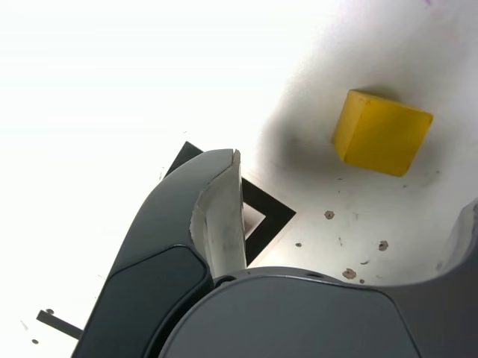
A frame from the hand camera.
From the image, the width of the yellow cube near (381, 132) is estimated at 51 mm.
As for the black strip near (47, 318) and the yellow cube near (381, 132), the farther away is the black strip.
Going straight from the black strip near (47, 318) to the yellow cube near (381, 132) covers 389 mm.
